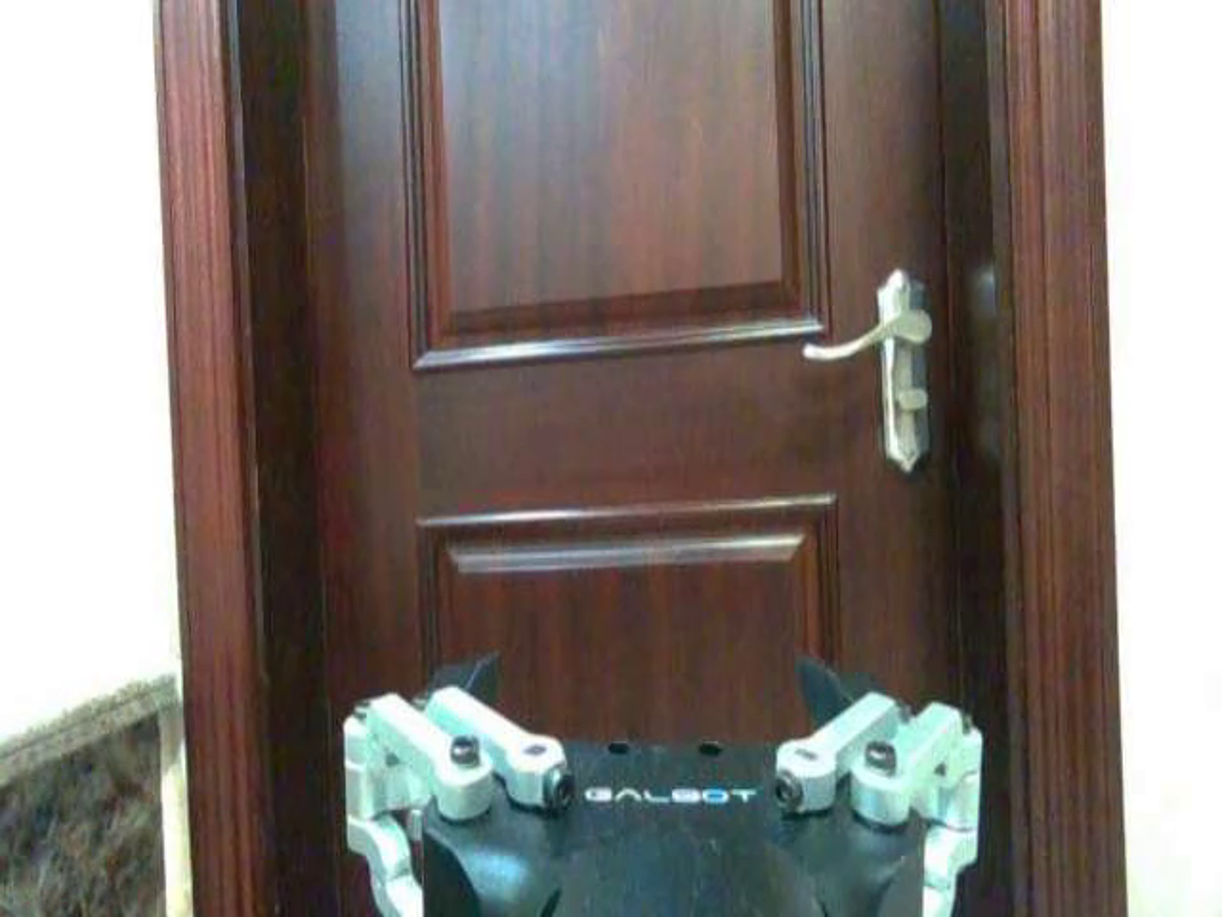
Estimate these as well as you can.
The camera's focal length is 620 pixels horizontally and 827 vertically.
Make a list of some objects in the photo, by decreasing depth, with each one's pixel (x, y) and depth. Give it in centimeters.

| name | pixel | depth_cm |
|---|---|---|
| brown wooden door | [571, 262] | 66.3 |
| silver door handle | [904, 329] | 58.6 |

